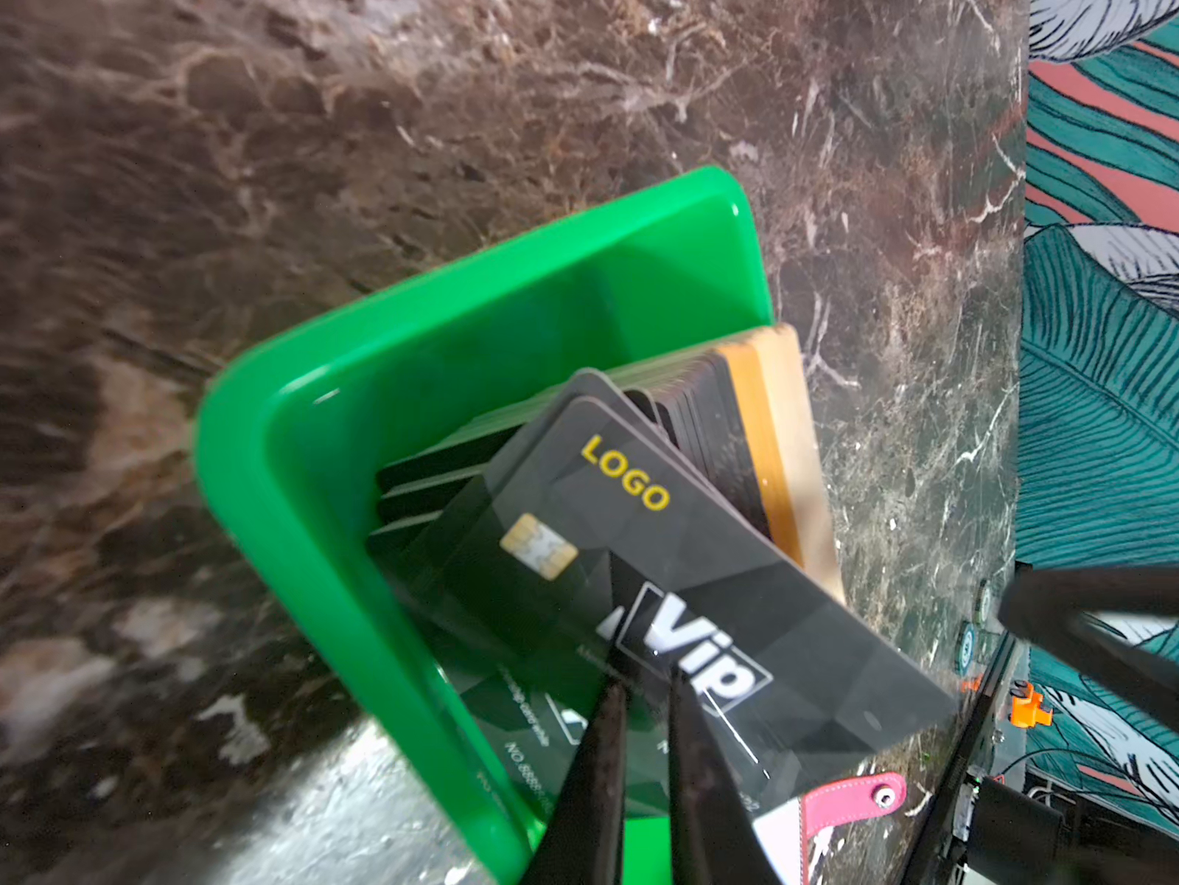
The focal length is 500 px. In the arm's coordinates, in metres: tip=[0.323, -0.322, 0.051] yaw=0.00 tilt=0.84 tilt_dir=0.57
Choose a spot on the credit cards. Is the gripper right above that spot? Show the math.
Credit cards: pixel (721, 428)
Where the gripper would land: (637, 714)
Gap right in the image ≈ 0.012 m
Gap up in the image ≈ 0.051 m
Image right, in the arm's axes = (cos(yaw), sin(yaw)) = (cos(0.00), sin(0.00)) = (1.000, 0.000)
Image up, in the arm's axes = (-sin(yaw), cos(yaw)) = (0.000, 1.000)
Move = gap right × image right + gap up × image up = 0.012 × (1.000, 0.000) + 0.051 × (0.000, 1.000) = (0.012, 0.051) m
New position = tip + move = (0.323, -0.322) + (0.012, 0.051) = (0.335, -0.271) m
Distance to move = √(0.012² + 0.051²) = 0.052 m
Lined up (within 0.02 m)? 0.052 ≥ 0.02, so no
